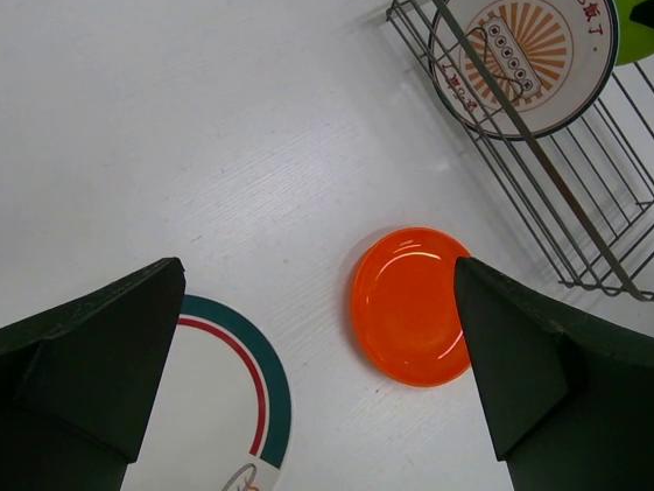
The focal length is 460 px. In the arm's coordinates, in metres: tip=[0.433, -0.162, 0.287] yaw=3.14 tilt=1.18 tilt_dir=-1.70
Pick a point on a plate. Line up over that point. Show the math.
Plate: pixel (533, 7)
Where the gripper would land: (234, 315)
Offset right in the image ≈ 0.248 m
Offset up in the image ≈ 0.277 m
Image right, in the arm's axes = (cos(yaw), sin(yaw)) = (cos(3.14), sin(3.14)) = (-1.000, 0.002)
Image up, in the arm's axes = (-sin(yaw), cos(yaw)) = (-0.002, -1.000)
Move = offset right × image right + offset up × image up = 0.248 × (-1.000, 0.002) + 0.277 × (-0.002, -1.000) = (-0.249, -0.277) m
Goal = tip + move = (0.433, -0.162) + (-0.249, -0.277) = (0.184, -0.439) m
Distance to move = √((-0.249)² + (-0.277)²) = 0.372 m
Lined up to begin with (within 0.02 m)? 0.372 ≥ 0.02, so no
